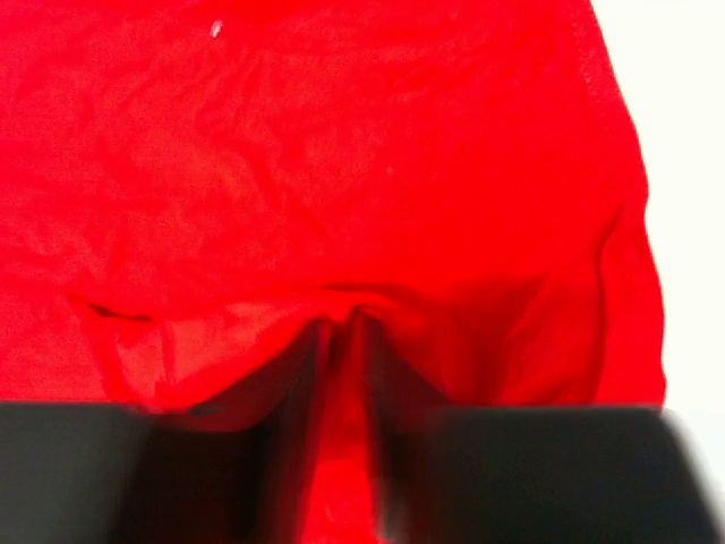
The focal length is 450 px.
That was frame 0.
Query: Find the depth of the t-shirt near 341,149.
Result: About 17.1 cm from the camera.
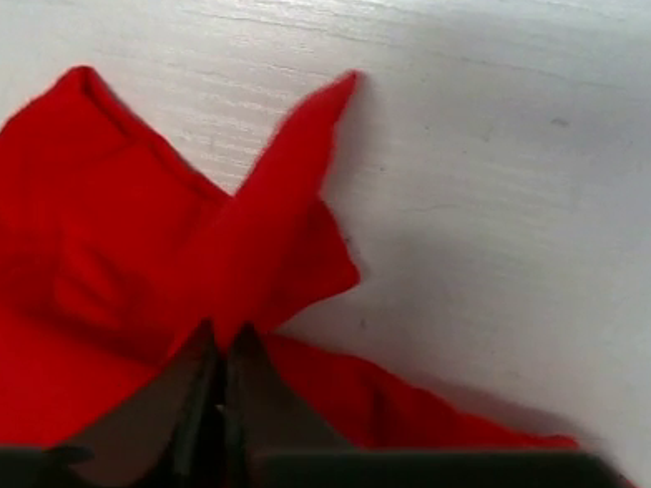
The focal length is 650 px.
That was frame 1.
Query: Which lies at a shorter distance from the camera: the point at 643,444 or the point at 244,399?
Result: The point at 244,399 is the nearer one.
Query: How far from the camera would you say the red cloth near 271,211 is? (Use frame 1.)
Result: Maybe 14.5 cm.
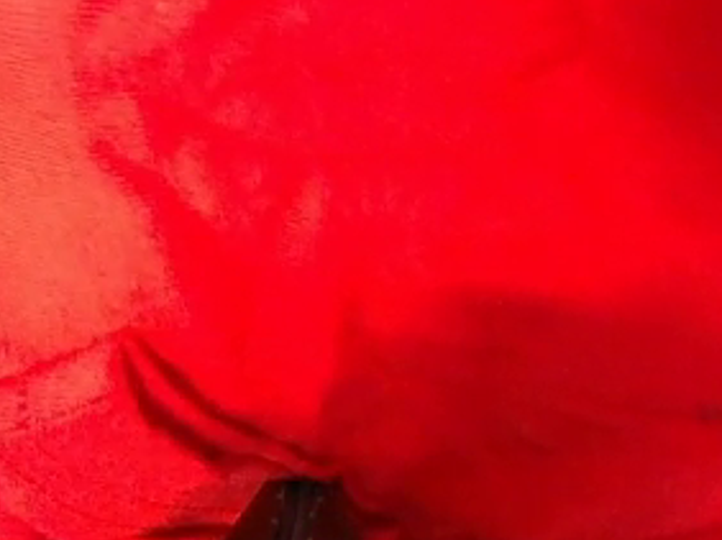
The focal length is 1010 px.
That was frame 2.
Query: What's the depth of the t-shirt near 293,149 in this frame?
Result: Approximately 12.2 cm.
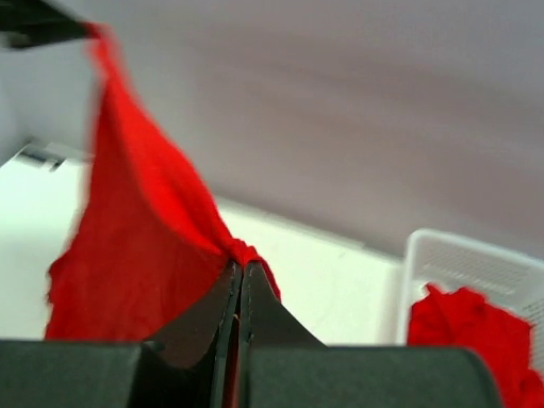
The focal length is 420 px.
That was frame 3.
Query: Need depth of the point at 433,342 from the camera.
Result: The point at 433,342 sits about 64.4 cm away.
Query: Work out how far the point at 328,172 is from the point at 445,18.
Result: The distance is about 31.5 cm.
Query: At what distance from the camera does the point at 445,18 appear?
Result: Close to 55.6 cm.
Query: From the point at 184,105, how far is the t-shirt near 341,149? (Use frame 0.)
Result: Looks like 7.7 cm.
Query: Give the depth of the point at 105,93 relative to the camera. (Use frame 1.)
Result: Its depth is about 16.1 cm.
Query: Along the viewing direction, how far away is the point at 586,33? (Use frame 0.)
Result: That's 14.6 cm.
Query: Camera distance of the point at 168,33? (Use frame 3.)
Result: Maybe 70.3 cm.
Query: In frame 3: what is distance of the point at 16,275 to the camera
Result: Around 73.5 cm.
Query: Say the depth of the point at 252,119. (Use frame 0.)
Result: Its depth is about 18.3 cm.
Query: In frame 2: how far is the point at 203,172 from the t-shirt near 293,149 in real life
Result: It comes to 1.1 cm.
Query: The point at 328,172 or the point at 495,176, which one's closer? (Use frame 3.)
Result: It's the point at 495,176.
